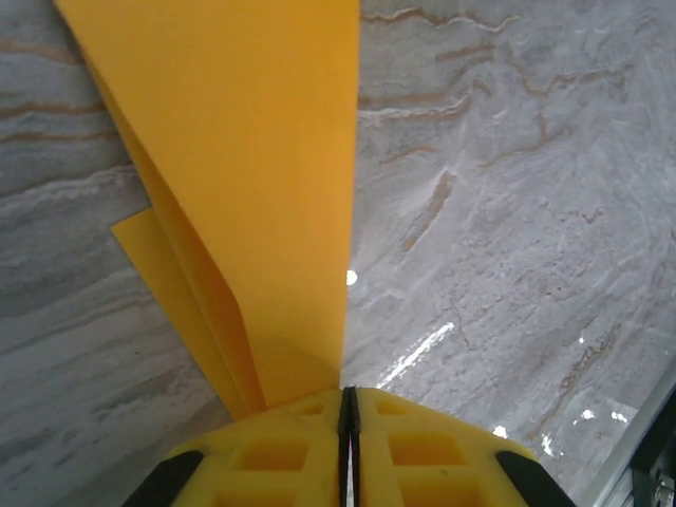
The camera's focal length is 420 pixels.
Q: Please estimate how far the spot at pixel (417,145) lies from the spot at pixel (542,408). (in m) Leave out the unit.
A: 0.127
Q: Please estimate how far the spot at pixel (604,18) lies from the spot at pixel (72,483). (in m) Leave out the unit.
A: 0.188
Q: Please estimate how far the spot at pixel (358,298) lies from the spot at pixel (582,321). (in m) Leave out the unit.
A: 0.121
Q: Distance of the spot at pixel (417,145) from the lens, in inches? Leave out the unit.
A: 3.9
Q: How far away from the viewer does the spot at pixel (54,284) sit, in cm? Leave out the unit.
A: 6.3
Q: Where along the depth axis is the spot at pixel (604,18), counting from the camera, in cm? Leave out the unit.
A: 13.5
